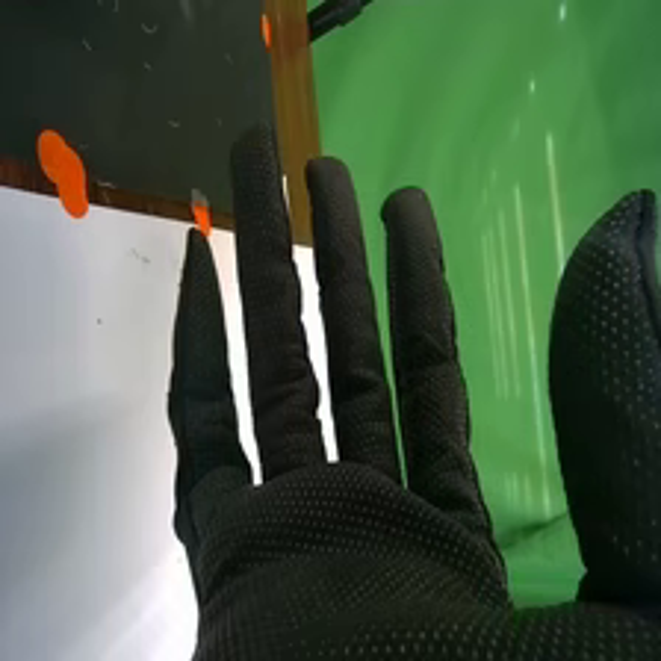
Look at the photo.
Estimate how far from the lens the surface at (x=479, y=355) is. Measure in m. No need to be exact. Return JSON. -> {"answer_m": 1.16}
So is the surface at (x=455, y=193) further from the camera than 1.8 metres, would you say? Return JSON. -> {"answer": false}
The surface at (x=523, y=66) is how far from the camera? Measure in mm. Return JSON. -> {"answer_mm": 1084}
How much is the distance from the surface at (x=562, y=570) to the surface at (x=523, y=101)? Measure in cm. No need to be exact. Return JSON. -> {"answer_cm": 89}
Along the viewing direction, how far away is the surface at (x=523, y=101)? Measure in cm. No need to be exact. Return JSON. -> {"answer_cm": 110}
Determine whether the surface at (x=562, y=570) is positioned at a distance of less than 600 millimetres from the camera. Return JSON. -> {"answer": false}
